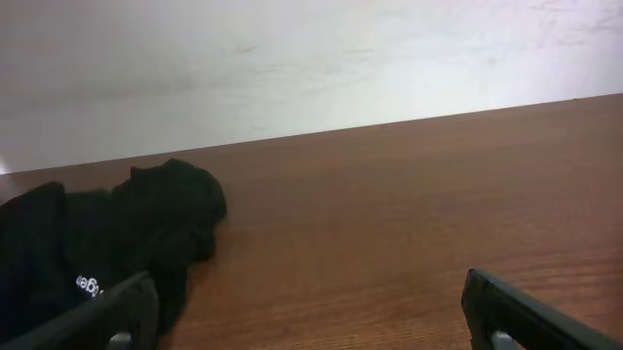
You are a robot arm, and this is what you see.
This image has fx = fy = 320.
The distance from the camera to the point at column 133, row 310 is 8.3 centimetres.
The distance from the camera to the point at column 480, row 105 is 63.1 centimetres.
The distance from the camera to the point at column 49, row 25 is 49.5 centimetres.
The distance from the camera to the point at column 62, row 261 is 27.5 centimetres.
